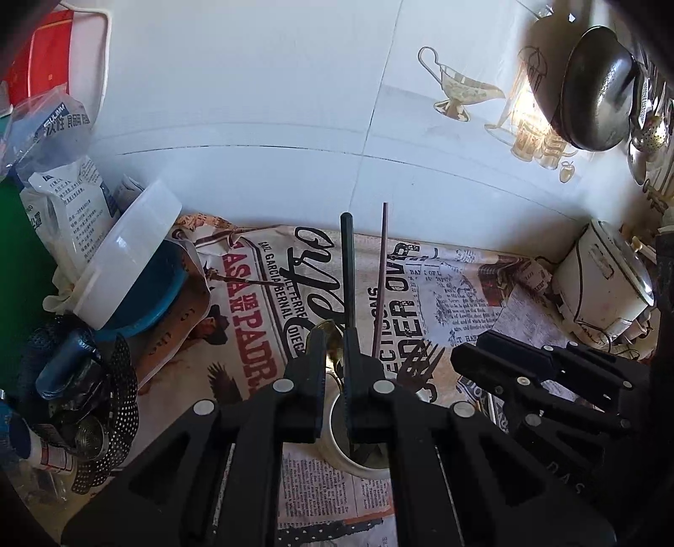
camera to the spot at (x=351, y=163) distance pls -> 30.6 cm.
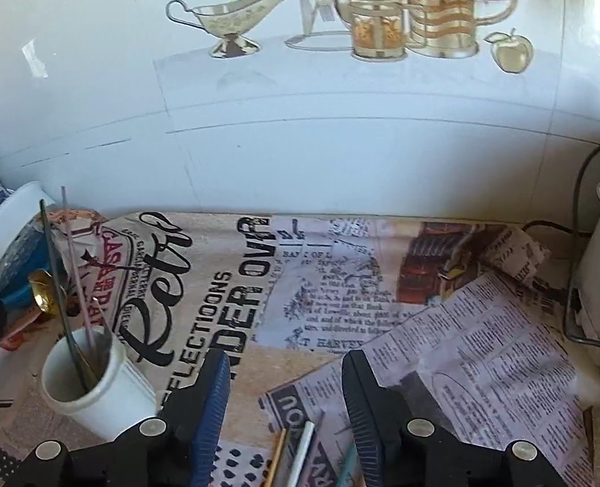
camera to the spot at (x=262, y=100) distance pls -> 36.4 cm.
